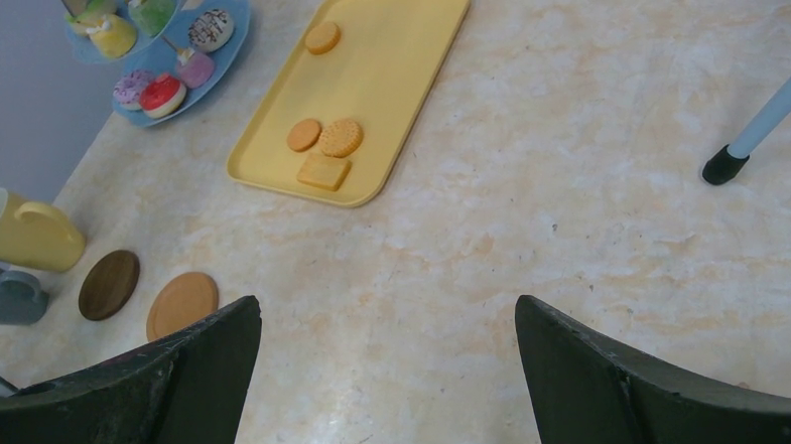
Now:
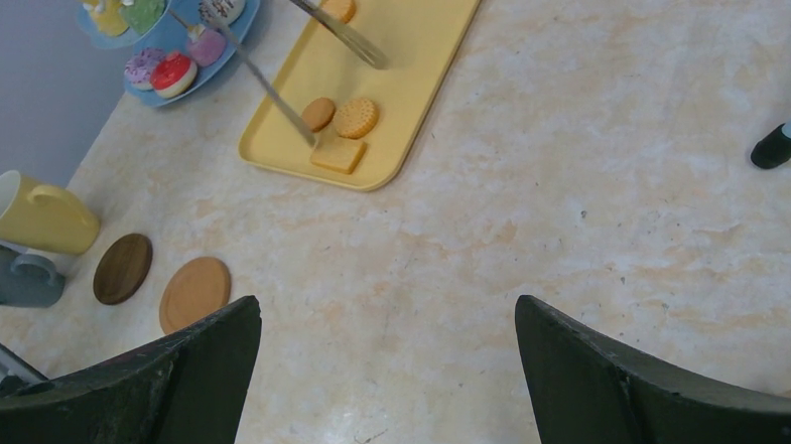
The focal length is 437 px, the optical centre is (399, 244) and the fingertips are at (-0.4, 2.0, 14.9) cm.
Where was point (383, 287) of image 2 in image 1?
[368, 298]
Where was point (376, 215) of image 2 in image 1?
[360, 230]
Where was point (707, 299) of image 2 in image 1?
[668, 304]
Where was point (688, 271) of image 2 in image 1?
[650, 278]
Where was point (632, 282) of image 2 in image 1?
[600, 289]
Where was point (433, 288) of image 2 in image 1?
[416, 298]
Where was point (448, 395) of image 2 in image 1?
[430, 399]
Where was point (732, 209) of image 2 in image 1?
[687, 222]
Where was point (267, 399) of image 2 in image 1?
[254, 409]
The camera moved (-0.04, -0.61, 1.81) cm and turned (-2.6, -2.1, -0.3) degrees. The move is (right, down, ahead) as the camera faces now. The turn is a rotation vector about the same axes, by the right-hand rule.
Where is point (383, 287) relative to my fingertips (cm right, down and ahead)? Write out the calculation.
Same point in image 1: (368, 298)
Lens distortion: small
Corrected for the turn = (368, 298) rotated by (2.6, 2.1, 0.3) degrees = (384, 278)
Parallax in y = 278 - 287 = -9 px, too small to triangulate
Depth by eye ≈ 36.6 cm
Right of the camera = (x - centre x) * depth / focal length = (383 - 399) * 36.6 / 437 = -1.3 cm
Down from the camera = (y - centre y) * depth / focal length = (287 - 244) * 36.6 / 437 = 3.6 cm
Offset = (right, down, depth) - fingertips = (-1.3, 3.6, 36.6) - (-0.4, 2.0, 14.9) = (-0.9, 1.6, 21.7) cm
Between the fingers? no
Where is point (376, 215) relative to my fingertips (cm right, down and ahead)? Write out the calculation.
Same point in image 1: (360, 230)
Lens distortion: small
Corrected for the turn = (360, 230) rotated by (2.6, 2.1, 0.3) degrees = (376, 210)
Parallax in y = 210 - 215 = -5 px, too small to triangulate
Depth by eye ≈ 39.8 cm
Right of the camera = (x - centre x) * depth / focal length = (376 - 399) * 39.8 / 437 = -2.1 cm
Down from the camera = (y - centre y) * depth / focal length = (215 - 244) * 39.8 / 437 = -2.6 cm
Offset = (right, down, depth) - fingertips = (-2.1, -2.6, 39.8) - (-0.4, 2.0, 14.9) = (-1.7, -4.6, 24.9) cm
Between the fingers? no
